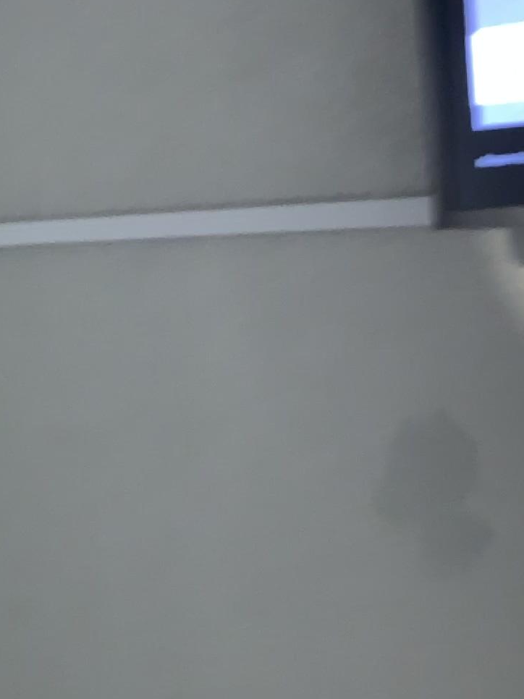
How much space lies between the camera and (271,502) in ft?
5.06

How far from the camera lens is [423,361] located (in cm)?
138

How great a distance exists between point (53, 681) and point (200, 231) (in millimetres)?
789

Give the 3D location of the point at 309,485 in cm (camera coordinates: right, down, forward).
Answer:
(6, 17, 150)

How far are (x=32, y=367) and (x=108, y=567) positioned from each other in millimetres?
314

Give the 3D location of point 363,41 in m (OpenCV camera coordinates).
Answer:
(0.12, -0.35, 1.33)

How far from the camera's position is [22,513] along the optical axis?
5.92 feet

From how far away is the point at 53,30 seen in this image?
157 cm

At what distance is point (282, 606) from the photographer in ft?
5.15

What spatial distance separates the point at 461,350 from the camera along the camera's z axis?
1349 millimetres

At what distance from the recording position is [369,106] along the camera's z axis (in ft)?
4.41

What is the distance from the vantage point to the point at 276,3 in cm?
138

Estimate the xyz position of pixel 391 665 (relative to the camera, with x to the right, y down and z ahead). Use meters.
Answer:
(0.16, 0.40, 1.49)

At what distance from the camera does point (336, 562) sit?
150 centimetres
